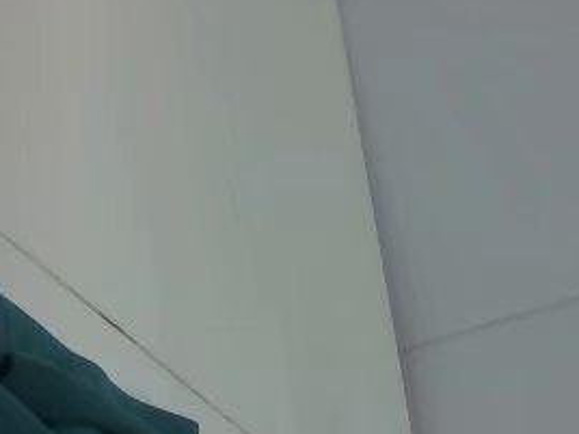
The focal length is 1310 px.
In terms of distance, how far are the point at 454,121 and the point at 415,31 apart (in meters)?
0.100

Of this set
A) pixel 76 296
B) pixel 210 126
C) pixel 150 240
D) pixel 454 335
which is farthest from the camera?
pixel 454 335

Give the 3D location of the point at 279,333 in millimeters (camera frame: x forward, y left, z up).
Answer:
(749, 5, -67)

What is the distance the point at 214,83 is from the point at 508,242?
1.068 ft

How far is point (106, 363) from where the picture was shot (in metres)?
0.524

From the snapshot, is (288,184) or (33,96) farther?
(288,184)

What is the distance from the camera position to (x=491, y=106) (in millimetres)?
1069

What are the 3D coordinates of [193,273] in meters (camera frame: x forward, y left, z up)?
(0.653, 0.048, -0.028)

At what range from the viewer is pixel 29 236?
0.499 metres

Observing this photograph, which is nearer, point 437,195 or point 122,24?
point 122,24

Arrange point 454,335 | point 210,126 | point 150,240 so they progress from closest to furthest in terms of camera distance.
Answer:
point 150,240
point 210,126
point 454,335

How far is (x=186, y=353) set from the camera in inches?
23.96

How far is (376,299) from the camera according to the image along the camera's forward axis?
3.295 feet

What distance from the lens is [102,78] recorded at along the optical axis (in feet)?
2.039

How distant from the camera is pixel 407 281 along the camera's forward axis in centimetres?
103.9

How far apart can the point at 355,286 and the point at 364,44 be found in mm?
281

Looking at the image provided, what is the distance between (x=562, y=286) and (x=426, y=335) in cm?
11.0

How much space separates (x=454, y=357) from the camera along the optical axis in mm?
993

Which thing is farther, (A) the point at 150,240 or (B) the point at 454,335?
(B) the point at 454,335

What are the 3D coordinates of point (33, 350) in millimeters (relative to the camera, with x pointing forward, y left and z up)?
(444, 87, -45)

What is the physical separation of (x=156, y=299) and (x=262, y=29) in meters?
0.374

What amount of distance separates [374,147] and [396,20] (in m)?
0.119

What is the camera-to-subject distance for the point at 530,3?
109.3 cm
